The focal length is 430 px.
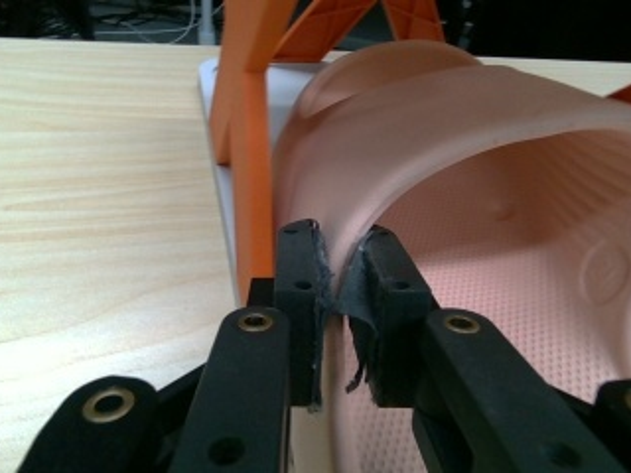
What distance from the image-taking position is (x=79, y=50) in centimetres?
29.3

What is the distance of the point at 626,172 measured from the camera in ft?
0.33

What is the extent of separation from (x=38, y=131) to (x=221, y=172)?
10.9cm

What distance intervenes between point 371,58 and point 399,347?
0.486 feet

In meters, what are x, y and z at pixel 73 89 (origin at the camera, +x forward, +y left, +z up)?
(0.257, 0.150, 0.091)

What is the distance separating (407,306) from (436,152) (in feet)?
0.10

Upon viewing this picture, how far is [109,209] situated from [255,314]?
0.15m

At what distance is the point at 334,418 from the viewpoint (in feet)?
0.28

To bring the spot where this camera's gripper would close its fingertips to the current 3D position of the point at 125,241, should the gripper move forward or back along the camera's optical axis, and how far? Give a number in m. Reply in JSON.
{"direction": "forward", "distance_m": 0.067}

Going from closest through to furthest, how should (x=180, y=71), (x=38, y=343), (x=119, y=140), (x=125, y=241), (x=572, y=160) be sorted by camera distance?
(x=572, y=160), (x=38, y=343), (x=125, y=241), (x=119, y=140), (x=180, y=71)

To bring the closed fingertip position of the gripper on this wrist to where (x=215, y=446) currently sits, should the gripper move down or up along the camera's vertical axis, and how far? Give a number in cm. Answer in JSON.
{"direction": "down", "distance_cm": 1.6}

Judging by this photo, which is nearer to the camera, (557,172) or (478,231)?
(557,172)

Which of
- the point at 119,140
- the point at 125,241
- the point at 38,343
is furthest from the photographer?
the point at 119,140

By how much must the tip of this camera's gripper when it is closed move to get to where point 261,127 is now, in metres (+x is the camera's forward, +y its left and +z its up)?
(0.002, 0.019, 0.037)

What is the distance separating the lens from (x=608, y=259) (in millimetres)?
106

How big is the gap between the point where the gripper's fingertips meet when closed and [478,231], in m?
0.06

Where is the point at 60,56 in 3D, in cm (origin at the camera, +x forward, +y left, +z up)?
(28.3, 17.5, 12.4)

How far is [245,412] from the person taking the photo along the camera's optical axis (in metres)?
0.05

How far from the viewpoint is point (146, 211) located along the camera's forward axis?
0.20 meters

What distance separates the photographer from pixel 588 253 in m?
0.11

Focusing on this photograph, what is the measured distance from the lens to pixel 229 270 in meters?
0.18

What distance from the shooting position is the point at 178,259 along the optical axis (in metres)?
0.18

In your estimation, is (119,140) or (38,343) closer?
(38,343)

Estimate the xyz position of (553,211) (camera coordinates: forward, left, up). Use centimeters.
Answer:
(12.2, -6.6, 0.7)

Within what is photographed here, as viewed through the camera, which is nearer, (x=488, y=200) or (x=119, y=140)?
(x=488, y=200)

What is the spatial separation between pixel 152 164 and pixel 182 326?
10.1cm

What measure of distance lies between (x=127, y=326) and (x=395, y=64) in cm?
15.3
